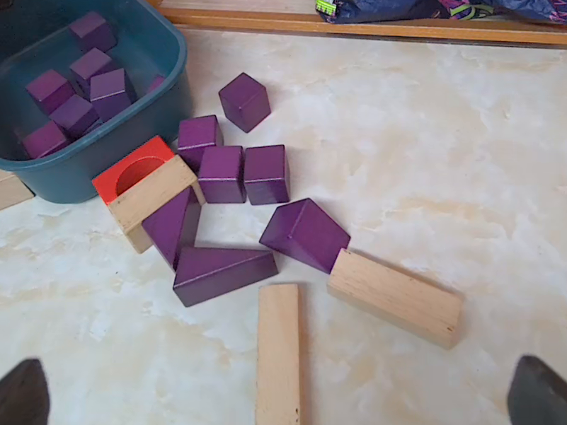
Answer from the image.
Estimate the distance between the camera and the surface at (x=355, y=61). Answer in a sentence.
From the viewpoint of this photo, the surface at (x=355, y=61) is 41.8 centimeters away.

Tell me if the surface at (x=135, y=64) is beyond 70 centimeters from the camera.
no

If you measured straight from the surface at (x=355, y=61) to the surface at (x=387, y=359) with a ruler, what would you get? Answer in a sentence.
The distance separating the surface at (x=355, y=61) and the surface at (x=387, y=359) is roughly 24.0 centimeters.

